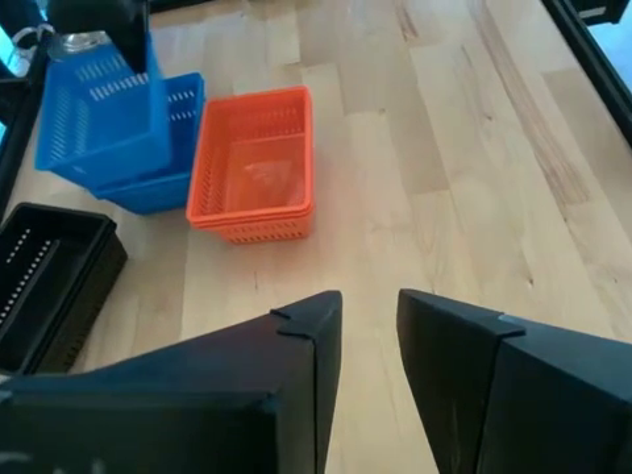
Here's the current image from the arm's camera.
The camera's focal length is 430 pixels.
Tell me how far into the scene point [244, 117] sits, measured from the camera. Around 18.9 in.
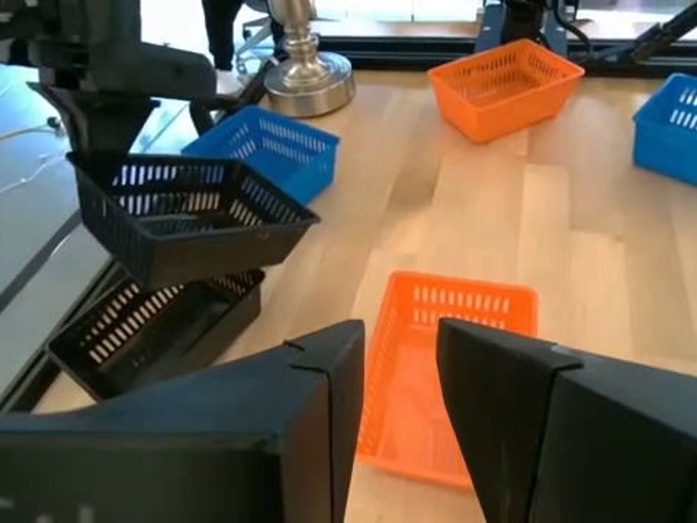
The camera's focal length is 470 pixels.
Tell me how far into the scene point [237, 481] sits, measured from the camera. Around 1.4 in.
